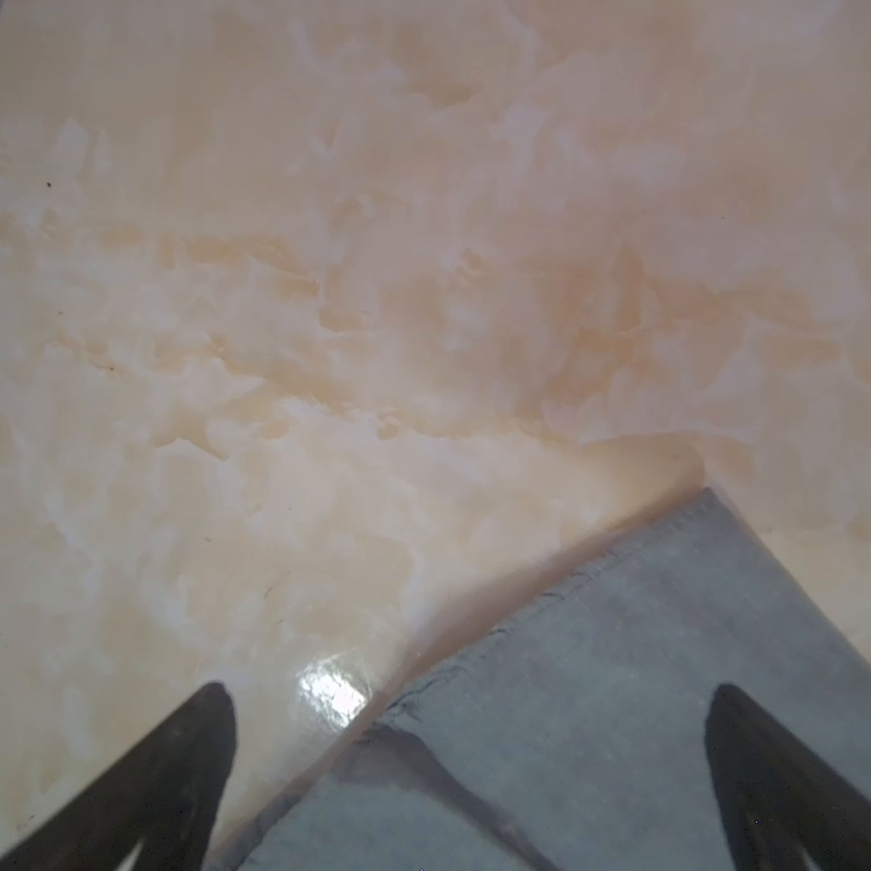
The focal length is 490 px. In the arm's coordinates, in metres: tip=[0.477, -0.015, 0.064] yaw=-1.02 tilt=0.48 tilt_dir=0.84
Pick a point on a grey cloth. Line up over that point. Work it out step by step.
Grey cloth: at (533, 760)
Spot straight below the gripper: (486, 614)
Gap right in the image: about 0.014 m
Gap up in the image: about -0.042 m
Image right, in the arm's axes = (cos(yaw), sin(yaw)) = (cos(-1.02), sin(-1.02)) = (0.523, -0.852)
Image up, in the arm's axes = (-sin(yaw), cos(yaw)) = (0.852, 0.523)
Move = gap right * image right + gap up * image up = 0.014 * (0.523, -0.852) + (-0.042) * (0.852, 0.523) = (-0.028, -0.034) m
New position = tip + move = (0.477, -0.015) + (-0.028, -0.034) = (0.449, -0.049) m
Distance to move = sqrt((-0.028)^2 + (-0.034)^2) = 0.044 m
Lined up before moving (within 0.02 m)? 0.044 >= 0.02, so no
